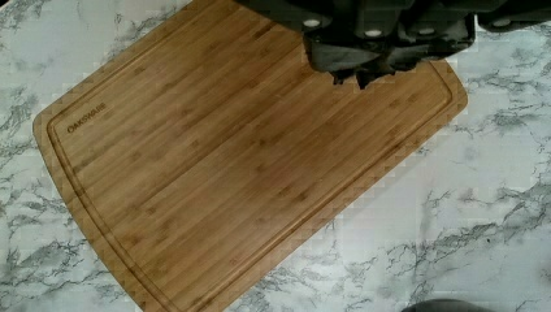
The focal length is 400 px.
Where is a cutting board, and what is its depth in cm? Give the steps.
Position in the image: (247, 169)
Edges: (160, 25), (324, 223)
Size in pixels = sqrt((324 - 160)^2 + (223 - 25)^2) = 257 px
True size: about 29.4 cm
Depth = focal length * true size / size in pixels = 400 * 29.4 / 257 = 45.8 cm
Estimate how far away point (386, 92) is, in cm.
43.7
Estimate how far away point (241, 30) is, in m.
0.461
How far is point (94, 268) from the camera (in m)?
0.422
